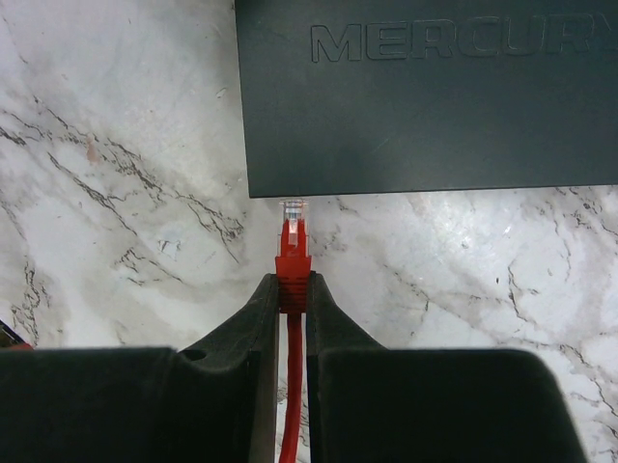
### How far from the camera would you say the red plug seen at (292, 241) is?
136 mm

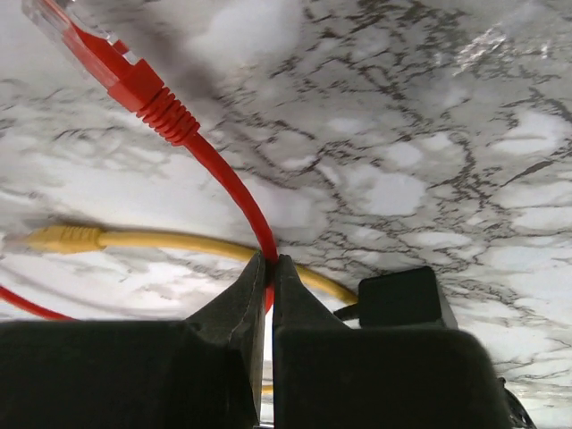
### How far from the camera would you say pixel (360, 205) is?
130 mm

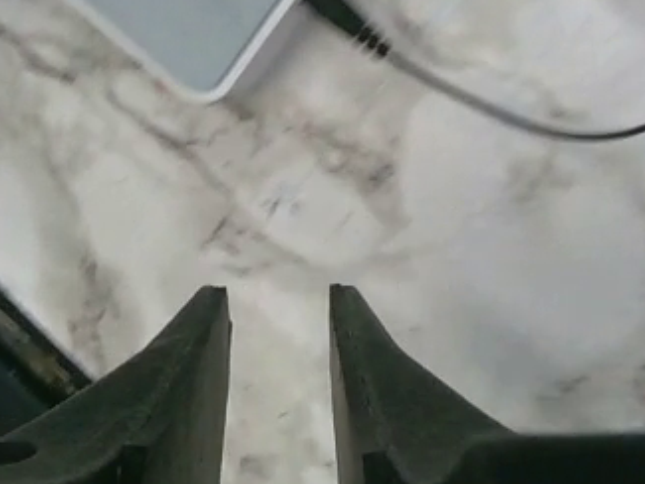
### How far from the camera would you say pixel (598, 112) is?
189 mm

